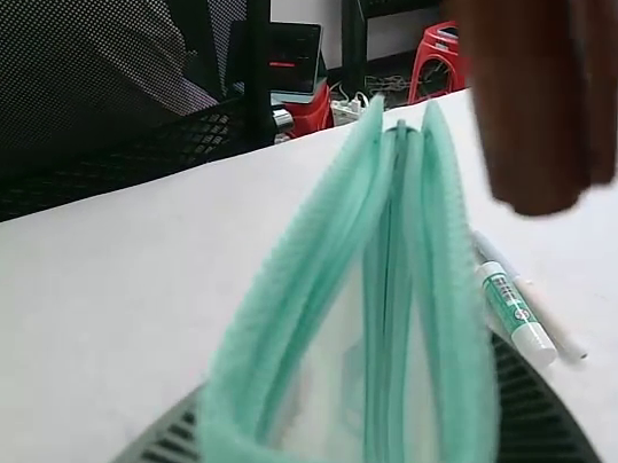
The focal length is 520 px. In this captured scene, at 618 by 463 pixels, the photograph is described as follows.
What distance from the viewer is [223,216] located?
0.421 meters

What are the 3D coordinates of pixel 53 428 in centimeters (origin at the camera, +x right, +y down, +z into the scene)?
(-13.9, 10.7, 28.5)

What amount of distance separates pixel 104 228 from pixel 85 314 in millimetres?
97

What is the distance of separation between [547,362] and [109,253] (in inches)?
12.49

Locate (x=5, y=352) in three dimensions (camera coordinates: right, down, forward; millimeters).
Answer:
(-193, 77, 335)

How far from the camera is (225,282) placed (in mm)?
359

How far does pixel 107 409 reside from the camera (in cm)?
28.9

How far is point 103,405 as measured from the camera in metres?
0.292

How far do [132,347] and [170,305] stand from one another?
0.038m

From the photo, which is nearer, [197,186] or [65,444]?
[65,444]

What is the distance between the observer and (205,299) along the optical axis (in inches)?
13.70

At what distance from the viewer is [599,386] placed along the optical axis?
0.305 meters

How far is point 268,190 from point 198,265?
0.098 metres

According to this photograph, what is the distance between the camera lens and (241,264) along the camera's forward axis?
372mm

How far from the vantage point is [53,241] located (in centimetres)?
42.3

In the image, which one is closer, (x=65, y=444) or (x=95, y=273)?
(x=65, y=444)

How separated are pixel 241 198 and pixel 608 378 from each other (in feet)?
0.969

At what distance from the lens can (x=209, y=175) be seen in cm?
47.1

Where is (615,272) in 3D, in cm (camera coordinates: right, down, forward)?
(23.3, 3.1, 38.7)

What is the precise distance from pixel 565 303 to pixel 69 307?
347 millimetres
